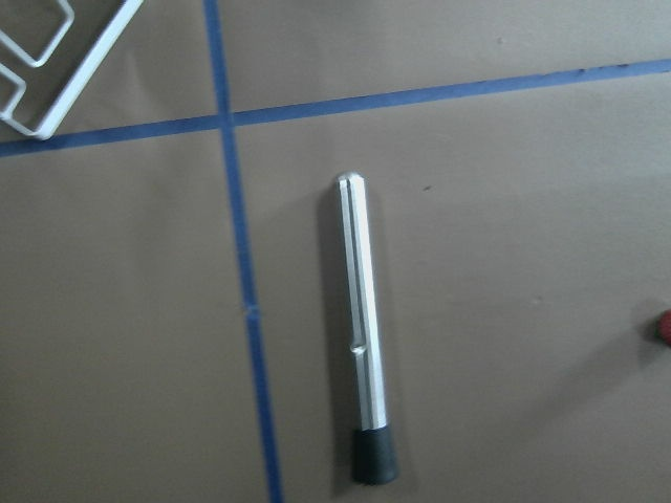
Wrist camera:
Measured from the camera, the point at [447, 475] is 0.35 meters away.
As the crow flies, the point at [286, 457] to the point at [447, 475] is 0.12 meters.
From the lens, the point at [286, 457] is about 0.34 meters away.
